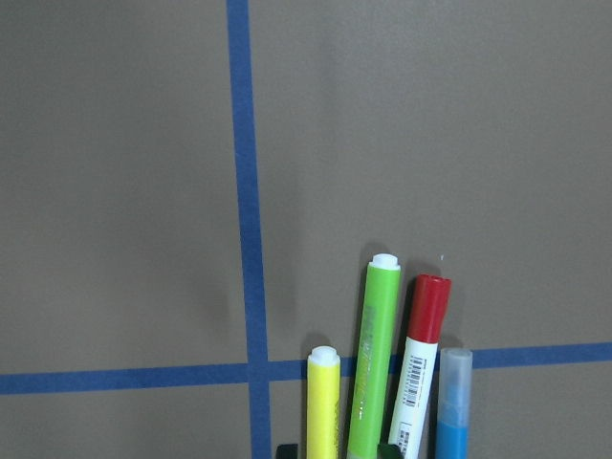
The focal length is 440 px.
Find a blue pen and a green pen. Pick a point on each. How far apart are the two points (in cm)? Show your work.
Blue pen: pixel (455, 360), depth ≈ 21.6 cm
Green pen: pixel (377, 319), depth ≈ 21.1 cm
Gap in the image plane ≈ 4.4 cm
Depth gap = 21.6 − 21.1 = 0.5 cm
Distance = √(gap in the image plane² + depth gap²) = √(4.4² + 0.5²) = 4.4 cm
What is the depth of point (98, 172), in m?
0.208
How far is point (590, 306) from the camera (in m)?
0.230
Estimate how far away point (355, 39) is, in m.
0.212
